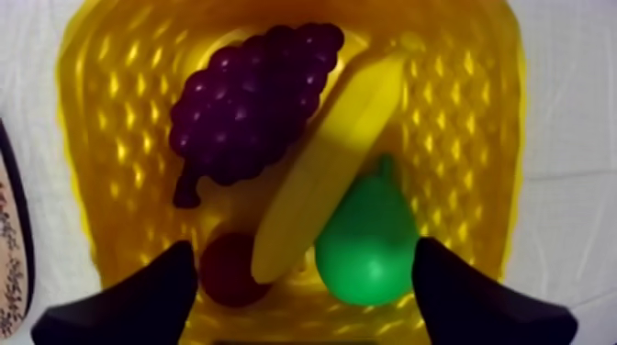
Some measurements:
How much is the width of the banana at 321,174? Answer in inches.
1.3 inches
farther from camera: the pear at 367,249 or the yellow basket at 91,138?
the pear
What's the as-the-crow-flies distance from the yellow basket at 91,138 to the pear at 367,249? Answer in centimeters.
14.4 centimeters
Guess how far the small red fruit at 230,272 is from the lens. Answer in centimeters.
19.9 centimeters
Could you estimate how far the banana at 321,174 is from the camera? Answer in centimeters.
18.7 centimeters
